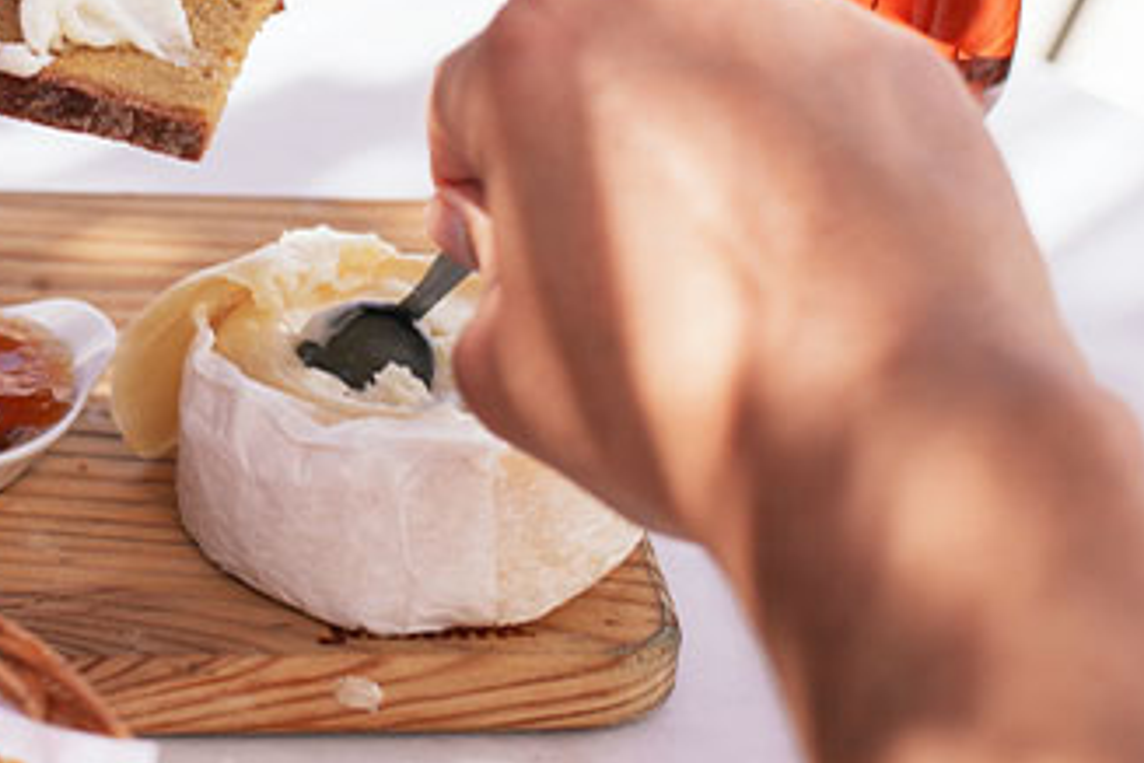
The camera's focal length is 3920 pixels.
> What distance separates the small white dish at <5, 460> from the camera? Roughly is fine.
around 35 inches
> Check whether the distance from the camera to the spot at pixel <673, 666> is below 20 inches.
no
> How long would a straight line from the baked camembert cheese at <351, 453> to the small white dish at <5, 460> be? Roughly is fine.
around 4 inches
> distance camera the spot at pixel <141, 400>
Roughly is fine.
around 36 inches
